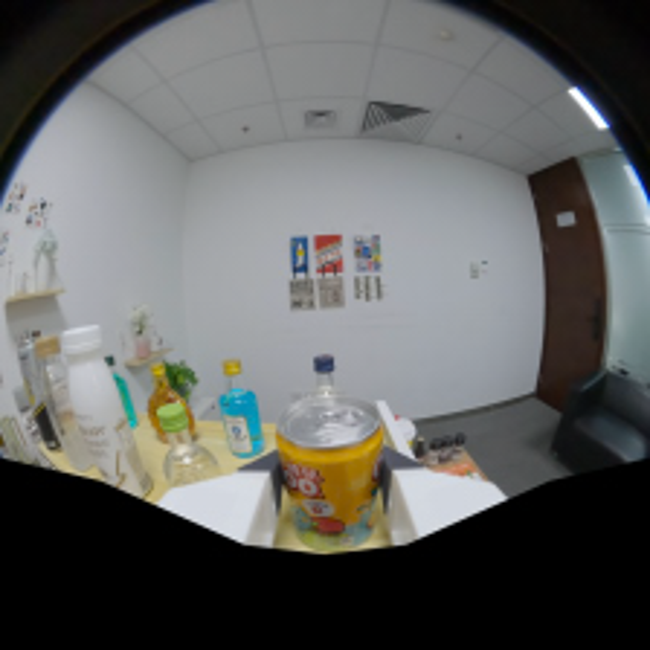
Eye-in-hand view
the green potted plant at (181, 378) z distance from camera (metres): 1.274
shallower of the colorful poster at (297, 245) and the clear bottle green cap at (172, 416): clear bottle green cap
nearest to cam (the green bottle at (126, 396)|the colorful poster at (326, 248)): green bottle
